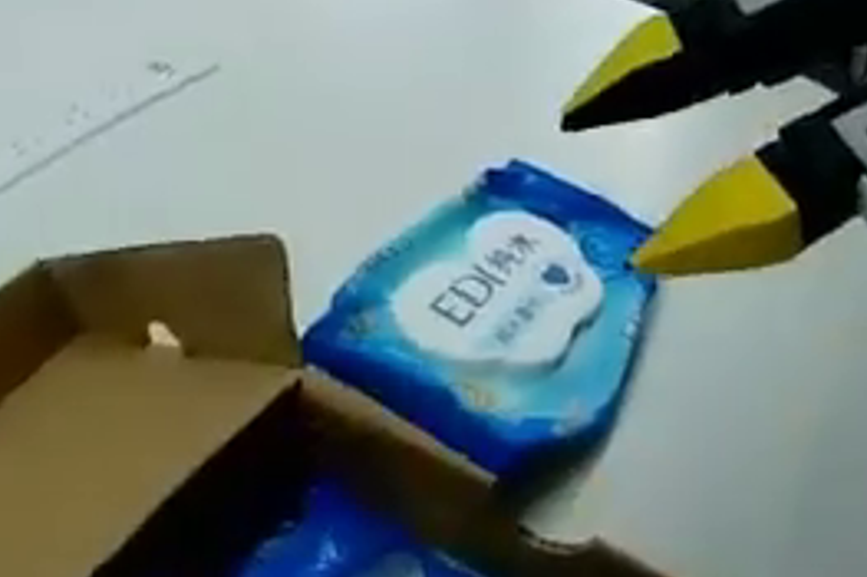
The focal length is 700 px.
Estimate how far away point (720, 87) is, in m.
0.188
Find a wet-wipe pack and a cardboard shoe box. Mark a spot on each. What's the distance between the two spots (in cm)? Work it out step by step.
Wet-wipe pack: at (492, 321), depth ≈ 28.7 cm
Cardboard shoe box: at (14, 525), depth ≈ 17.8 cm
Gap in the image plane ≈ 16.5 cm
Depth gap = 28.7 − 17.8 = 10.9 cm
Total distance = √(gap in the image plane² + depth gap²) = √(16.5² + 10.9²) = 19.8 cm
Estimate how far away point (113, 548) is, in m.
0.151
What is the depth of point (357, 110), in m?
0.454
